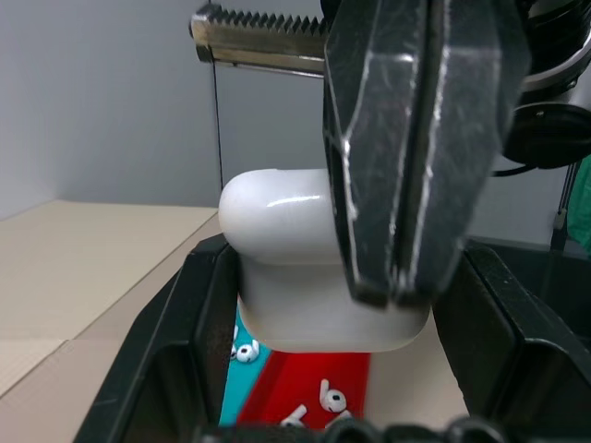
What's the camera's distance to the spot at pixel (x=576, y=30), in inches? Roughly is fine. 7 in.
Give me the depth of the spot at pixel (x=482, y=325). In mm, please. 66 mm.
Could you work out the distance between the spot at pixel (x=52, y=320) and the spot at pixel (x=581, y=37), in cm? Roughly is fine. 50 cm.
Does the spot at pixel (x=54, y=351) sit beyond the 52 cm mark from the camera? No.
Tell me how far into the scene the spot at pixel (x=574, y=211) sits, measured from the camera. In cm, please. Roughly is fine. 99 cm.
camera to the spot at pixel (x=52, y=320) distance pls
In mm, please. 385 mm.
